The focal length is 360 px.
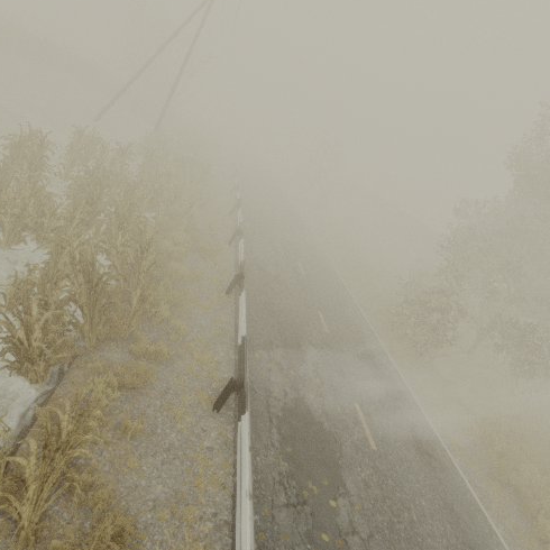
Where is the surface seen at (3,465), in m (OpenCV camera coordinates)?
(-3.48, 2.42, 4.74)

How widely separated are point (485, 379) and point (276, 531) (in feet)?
59.7

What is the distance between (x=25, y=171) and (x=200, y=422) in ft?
27.4

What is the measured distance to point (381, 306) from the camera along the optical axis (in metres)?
21.1

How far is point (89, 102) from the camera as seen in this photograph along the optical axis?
2802 centimetres

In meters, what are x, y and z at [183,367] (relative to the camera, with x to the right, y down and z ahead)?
(-2.12, 2.12, 8.46)

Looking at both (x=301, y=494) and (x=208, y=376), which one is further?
(x=208, y=376)

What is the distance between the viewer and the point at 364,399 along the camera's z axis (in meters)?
11.2

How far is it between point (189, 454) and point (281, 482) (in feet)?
6.02

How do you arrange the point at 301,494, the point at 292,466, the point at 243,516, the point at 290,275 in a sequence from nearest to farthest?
the point at 243,516, the point at 301,494, the point at 292,466, the point at 290,275

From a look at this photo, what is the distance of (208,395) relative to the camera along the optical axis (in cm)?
815

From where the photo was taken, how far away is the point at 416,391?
48.2ft

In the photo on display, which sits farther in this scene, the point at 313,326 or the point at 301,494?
the point at 313,326

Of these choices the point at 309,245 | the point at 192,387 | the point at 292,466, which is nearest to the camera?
the point at 292,466

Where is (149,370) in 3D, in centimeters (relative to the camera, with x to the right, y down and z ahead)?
(-246, 186, 716)

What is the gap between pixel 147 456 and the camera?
6.23 m

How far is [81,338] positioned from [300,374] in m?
5.76

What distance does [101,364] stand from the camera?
7095 millimetres

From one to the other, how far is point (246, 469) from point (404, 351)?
13649 mm

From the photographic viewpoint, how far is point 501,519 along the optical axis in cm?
1047

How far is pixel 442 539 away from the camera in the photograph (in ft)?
26.6

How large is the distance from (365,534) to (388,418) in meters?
4.46

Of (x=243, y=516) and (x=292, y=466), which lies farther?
(x=292, y=466)
